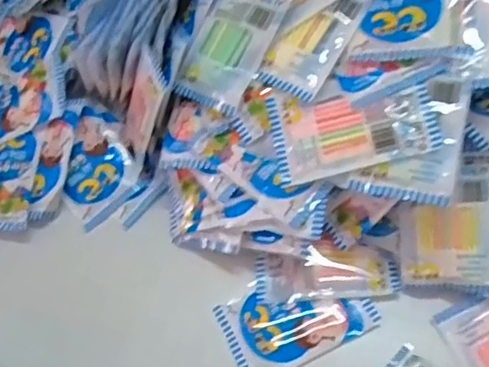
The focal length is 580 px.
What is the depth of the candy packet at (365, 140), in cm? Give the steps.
Edges: (273, 144), (432, 104)
Actual size: about 10.7 cm
Size in the image = sqrt((432 - 273)^2 + (144 - 104)^2) = 164 px
Distance from the camera = focal length * actual size / size in the image = 580 * 10.7 / 164 = 37.8 cm
